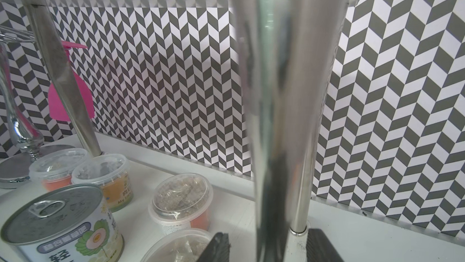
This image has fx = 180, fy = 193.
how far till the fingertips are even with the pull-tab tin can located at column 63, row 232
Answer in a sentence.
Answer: The along-axis distance from the fingertips to the pull-tab tin can located at column 63, row 232 works out to 5.6 centimeters.
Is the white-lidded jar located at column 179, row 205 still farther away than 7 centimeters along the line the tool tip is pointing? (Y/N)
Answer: Y
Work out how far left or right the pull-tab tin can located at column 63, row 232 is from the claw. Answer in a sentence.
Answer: Lining my fingers up with the pull-tab tin can located at column 63, row 232 takes a sideways move of 19.3 centimeters left.
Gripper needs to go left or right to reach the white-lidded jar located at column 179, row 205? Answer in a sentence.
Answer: Horizontally, the white-lidded jar located at column 179, row 205 is offset from the gripper to the left.
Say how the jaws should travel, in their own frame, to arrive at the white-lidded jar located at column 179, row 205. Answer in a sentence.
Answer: The fingertips will meet the white-lidded jar located at column 179, row 205 after a gripper-frame move of 9.9 centimeters left, 9.2 centimeters down and 10.3 centimeters forward.
